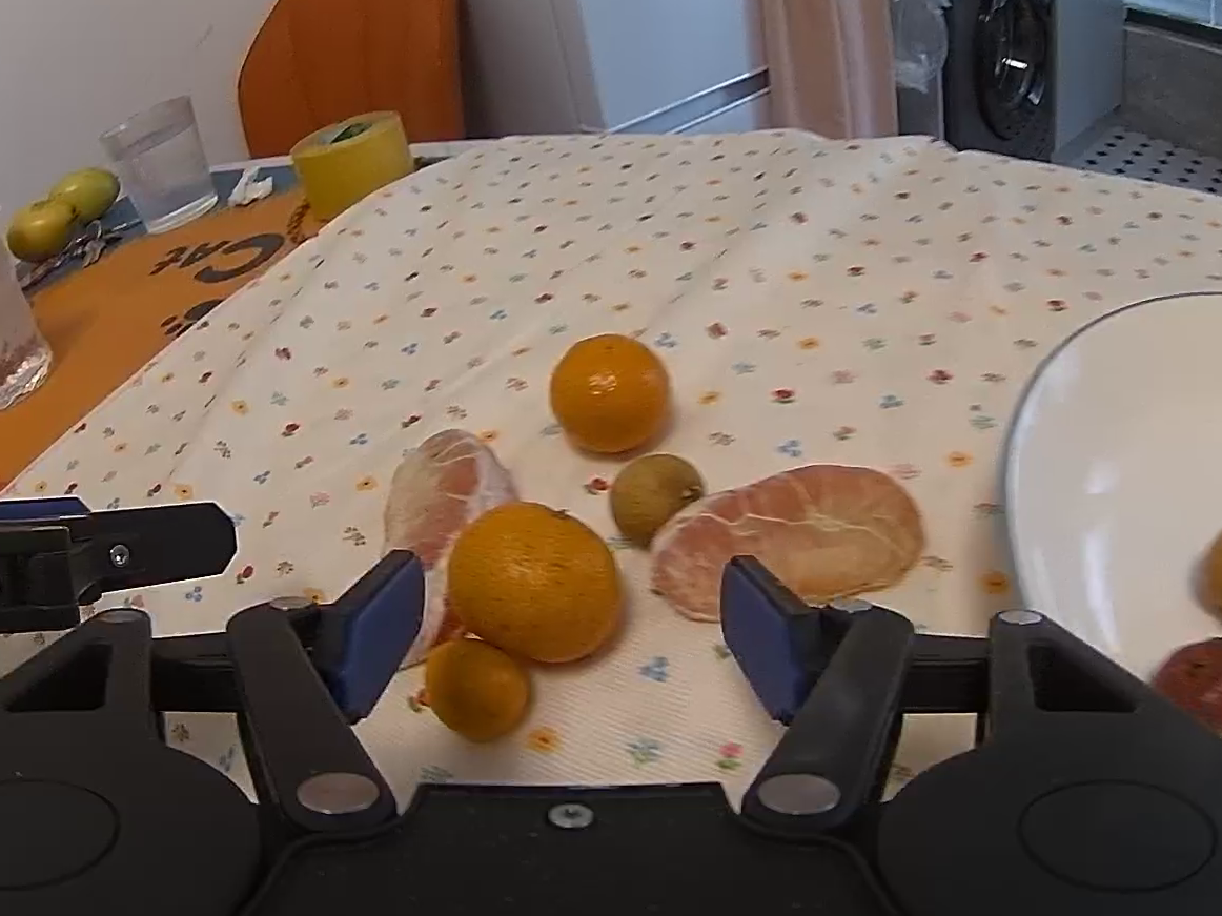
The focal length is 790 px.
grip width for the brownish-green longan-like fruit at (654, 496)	2.7 centimetres
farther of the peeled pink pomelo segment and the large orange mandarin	the peeled pink pomelo segment
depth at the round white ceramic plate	18.4 centimetres
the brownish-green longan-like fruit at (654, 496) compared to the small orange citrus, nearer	the small orange citrus
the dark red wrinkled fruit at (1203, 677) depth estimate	11.6 centimetres
